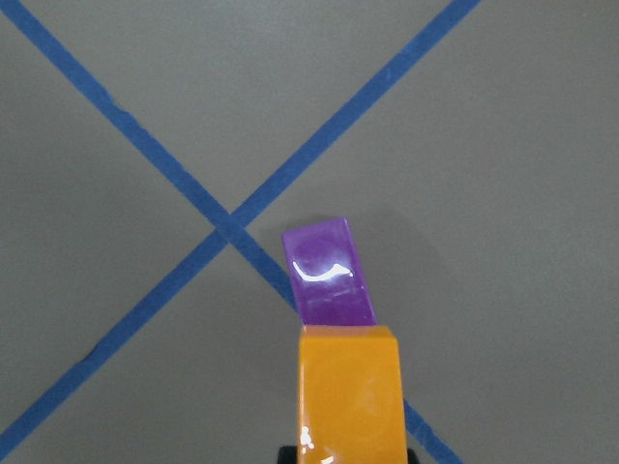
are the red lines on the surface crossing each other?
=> the lines do cross, but they're blue, not red.
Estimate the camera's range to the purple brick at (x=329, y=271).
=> 19.7 centimetres
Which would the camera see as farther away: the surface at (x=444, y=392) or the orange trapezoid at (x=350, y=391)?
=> The surface at (x=444, y=392)
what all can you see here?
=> there's a purple block, an orange block, and a grey surface with crossing blue lines.
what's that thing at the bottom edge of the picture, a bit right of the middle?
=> an orange block
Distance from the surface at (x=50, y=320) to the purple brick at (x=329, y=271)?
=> 14.7 centimetres
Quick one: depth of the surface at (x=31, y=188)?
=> 22.8 centimetres
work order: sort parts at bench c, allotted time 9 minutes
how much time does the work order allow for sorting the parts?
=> it allows 9 minutes.
